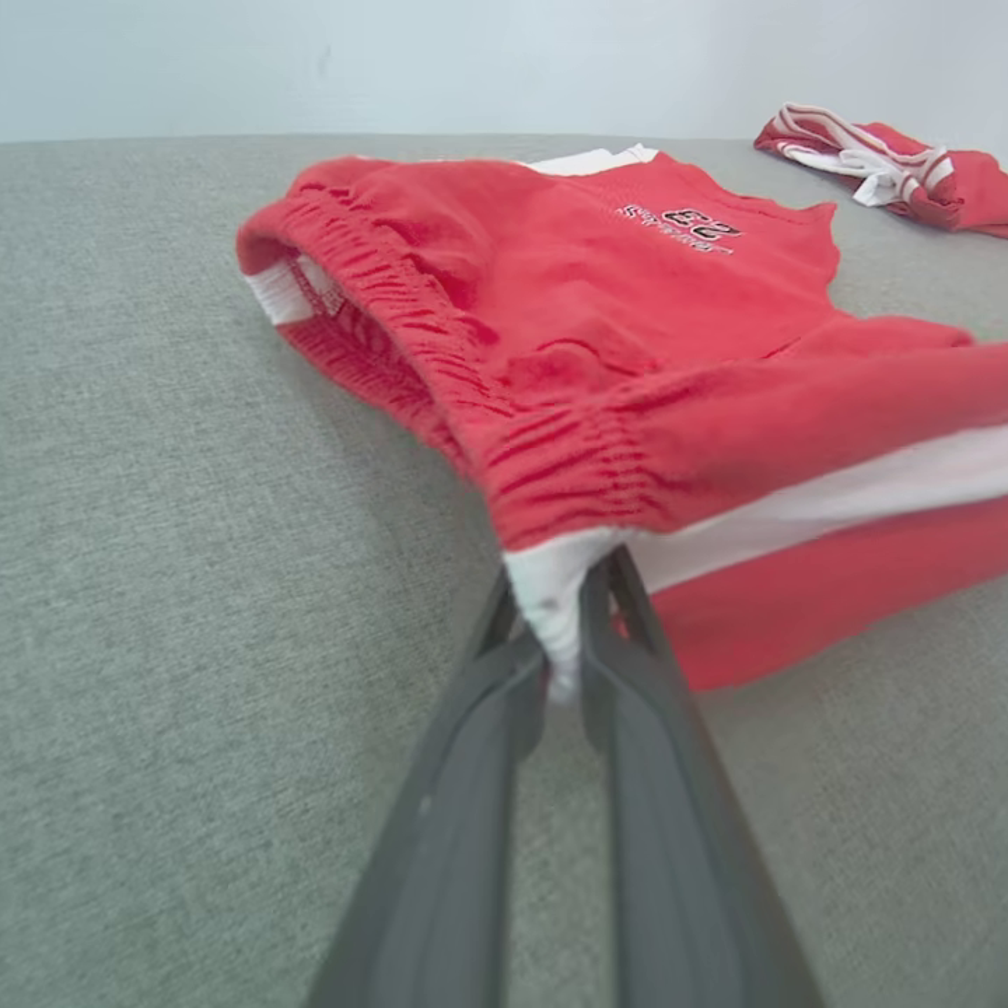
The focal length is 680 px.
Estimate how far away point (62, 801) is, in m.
0.127
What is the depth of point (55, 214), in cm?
25.0
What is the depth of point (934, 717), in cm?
19.9
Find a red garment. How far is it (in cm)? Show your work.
Location: (942, 186)
Endpoints: (902, 214), (922, 143)
Size in the image = √((922 − 902)² + (214 − 143)²) = 74 px
Actual size ≈ 4.8 cm
Distance = focal length × actual size / size in the image = 680 × 4.8 / 74 = 44.1 cm
